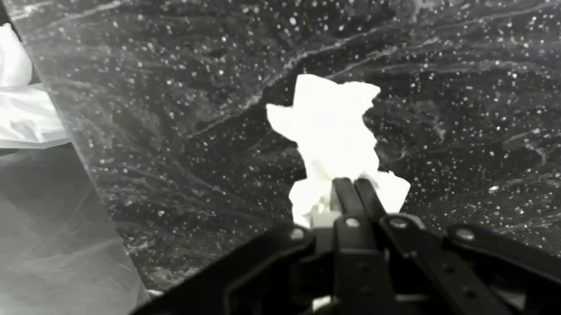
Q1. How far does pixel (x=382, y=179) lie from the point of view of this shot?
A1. 7.3 inches.

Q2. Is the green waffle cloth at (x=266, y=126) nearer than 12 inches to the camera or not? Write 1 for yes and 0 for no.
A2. I don't see the green waffle cloth anywhere in the frame.

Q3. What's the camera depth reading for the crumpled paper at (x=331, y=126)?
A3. 6.9 inches.

